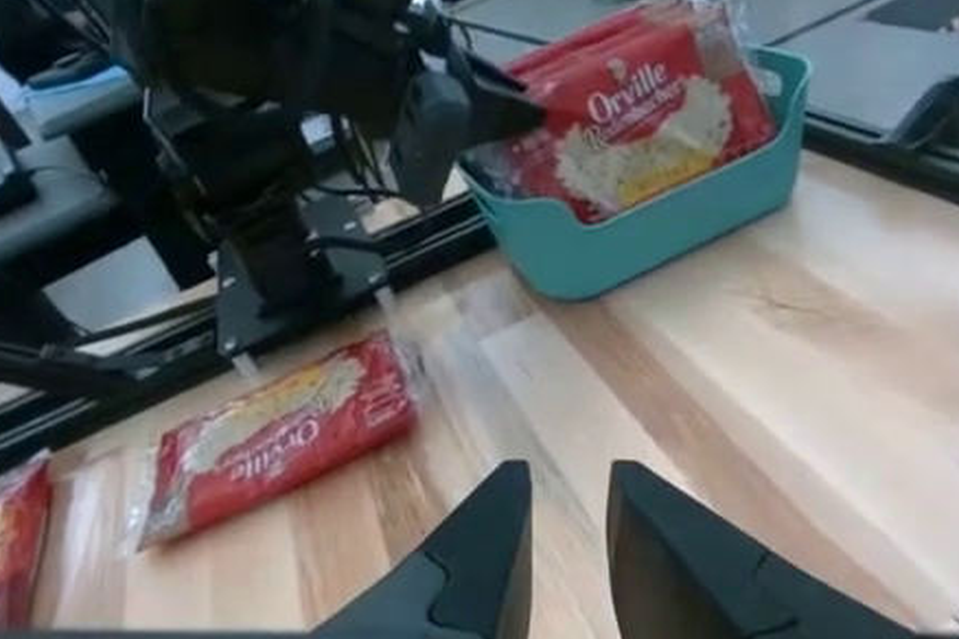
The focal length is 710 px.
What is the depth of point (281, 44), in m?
0.324
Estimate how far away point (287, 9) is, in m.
0.318
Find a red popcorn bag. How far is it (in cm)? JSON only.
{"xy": [244, 454], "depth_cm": 39.1}
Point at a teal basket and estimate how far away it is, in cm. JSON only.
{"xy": [574, 259], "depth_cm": 40.6}
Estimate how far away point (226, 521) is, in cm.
37.3
